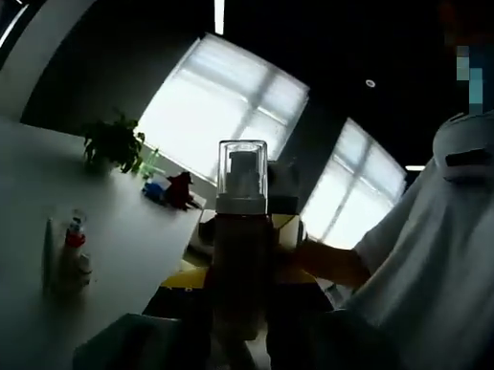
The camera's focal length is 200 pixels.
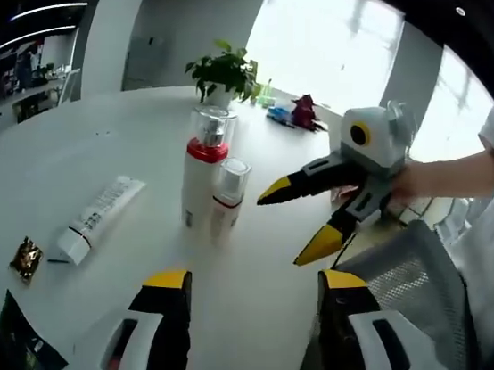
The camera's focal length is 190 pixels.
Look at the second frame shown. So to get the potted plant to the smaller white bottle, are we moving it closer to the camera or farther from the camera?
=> Closer
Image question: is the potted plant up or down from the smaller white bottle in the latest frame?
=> Up
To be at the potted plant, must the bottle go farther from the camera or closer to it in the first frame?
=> Farther
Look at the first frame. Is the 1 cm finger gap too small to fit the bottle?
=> Yes
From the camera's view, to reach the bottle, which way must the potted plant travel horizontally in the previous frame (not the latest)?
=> Right
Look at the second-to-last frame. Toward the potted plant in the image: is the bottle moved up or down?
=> Up
